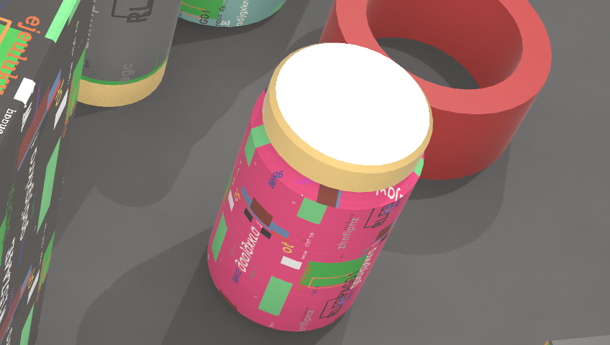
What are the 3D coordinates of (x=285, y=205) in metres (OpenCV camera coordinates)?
(-0.007, 0.012, 0.455)

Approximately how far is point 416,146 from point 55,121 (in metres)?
0.145

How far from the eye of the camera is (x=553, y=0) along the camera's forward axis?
0.692 meters

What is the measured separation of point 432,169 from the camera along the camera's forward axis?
584 mm

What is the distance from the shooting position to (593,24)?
0.688 meters

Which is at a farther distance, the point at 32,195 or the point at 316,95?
the point at 316,95

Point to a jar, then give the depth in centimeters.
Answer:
(318, 185), 44.7 centimeters

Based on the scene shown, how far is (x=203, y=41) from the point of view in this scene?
60.8 cm

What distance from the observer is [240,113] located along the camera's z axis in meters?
0.586

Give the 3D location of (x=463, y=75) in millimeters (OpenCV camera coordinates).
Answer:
(80, -49, 639)

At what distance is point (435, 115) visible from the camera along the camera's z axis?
0.554 meters

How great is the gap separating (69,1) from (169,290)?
0.220 meters

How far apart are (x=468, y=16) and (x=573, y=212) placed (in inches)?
4.28

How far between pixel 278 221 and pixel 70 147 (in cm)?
12.9

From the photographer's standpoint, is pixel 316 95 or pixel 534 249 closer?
pixel 316 95

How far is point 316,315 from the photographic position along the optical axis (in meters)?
0.507

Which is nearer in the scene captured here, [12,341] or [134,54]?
[12,341]

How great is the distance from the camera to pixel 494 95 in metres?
0.565
